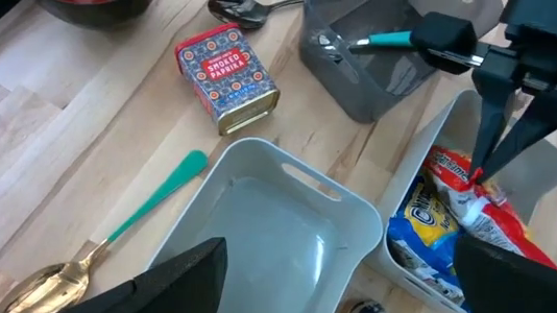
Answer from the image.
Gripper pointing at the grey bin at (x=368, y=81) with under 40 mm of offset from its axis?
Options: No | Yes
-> No
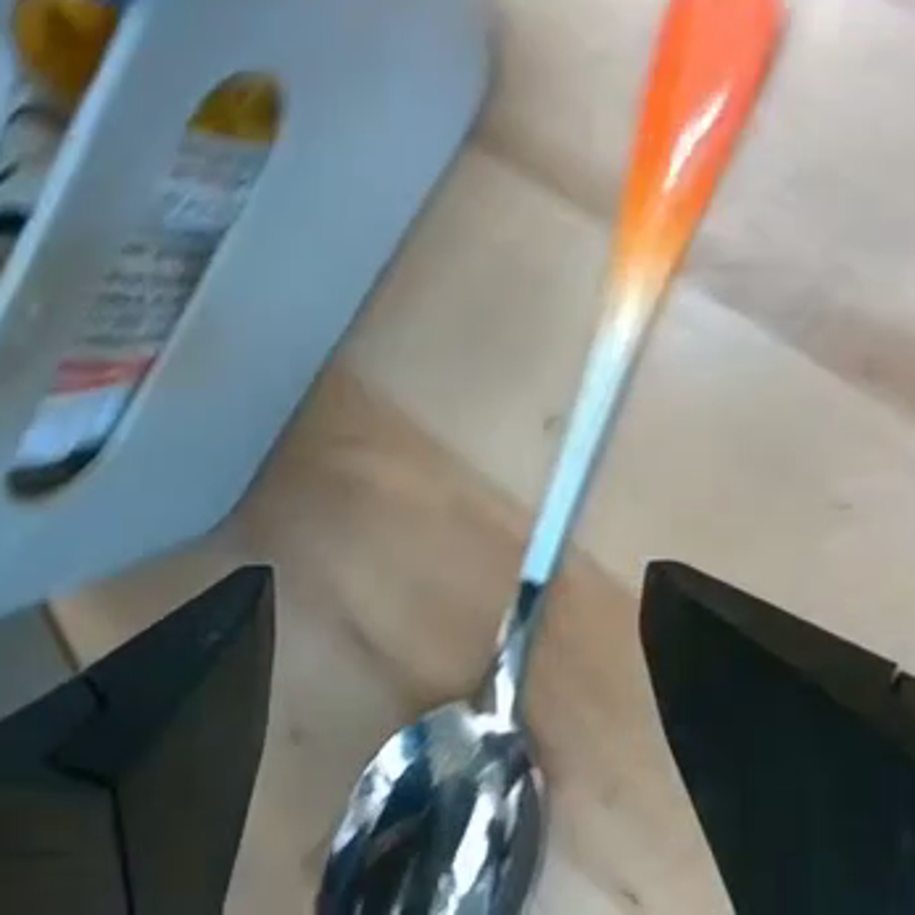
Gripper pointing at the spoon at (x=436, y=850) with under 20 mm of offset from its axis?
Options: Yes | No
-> No
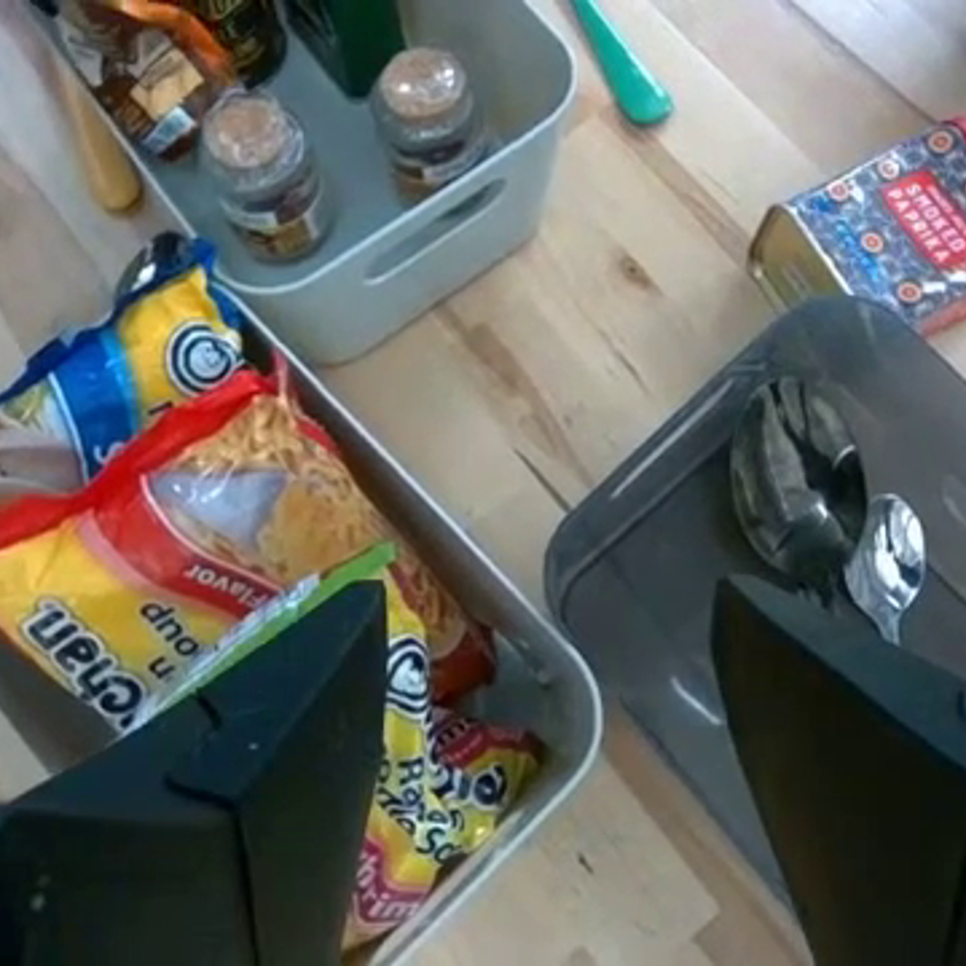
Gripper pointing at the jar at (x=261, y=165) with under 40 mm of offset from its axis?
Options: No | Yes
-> No
